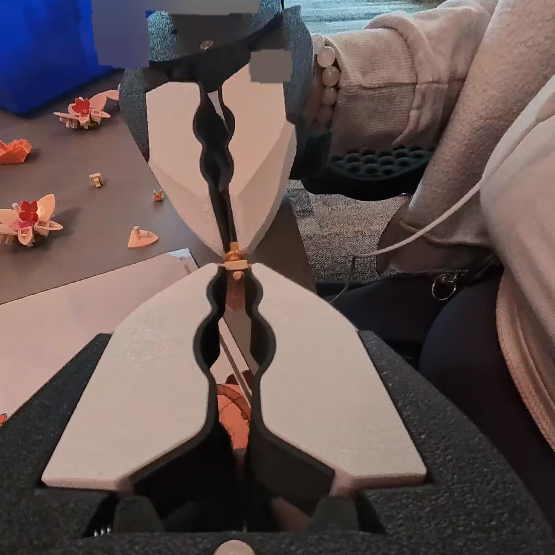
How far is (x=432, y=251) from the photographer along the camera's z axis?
351 millimetres

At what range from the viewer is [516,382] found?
0.226 metres

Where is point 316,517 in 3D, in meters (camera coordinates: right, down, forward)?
(0.005, 0.036, 0.057)

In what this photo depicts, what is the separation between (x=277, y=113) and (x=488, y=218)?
0.148 m

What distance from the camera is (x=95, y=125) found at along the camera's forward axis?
344mm

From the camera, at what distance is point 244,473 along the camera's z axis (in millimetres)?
157

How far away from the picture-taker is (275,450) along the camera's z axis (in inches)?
2.68

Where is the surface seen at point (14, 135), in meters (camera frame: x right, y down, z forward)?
(-0.234, -0.124, 0.326)

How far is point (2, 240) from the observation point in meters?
0.226

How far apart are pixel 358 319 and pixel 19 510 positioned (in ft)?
1.020

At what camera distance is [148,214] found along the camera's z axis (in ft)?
0.872

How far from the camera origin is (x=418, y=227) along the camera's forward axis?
0.334m

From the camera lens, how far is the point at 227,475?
0.511ft

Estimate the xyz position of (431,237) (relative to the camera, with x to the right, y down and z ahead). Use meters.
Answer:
(0.118, -0.030, 0.327)
